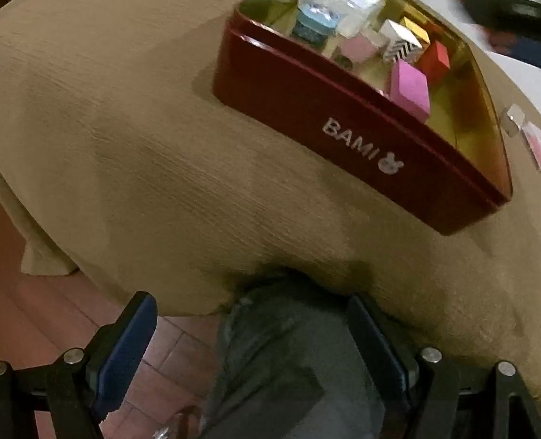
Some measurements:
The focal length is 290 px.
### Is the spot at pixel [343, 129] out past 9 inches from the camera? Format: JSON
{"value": false}

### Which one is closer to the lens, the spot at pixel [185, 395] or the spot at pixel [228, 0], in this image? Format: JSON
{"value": "spot at pixel [228, 0]"}

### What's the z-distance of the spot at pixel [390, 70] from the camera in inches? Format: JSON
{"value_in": 8.6}

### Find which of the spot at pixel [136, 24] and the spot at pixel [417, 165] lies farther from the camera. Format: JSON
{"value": "spot at pixel [136, 24]"}

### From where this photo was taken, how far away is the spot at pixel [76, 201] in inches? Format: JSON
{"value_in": 8.4}

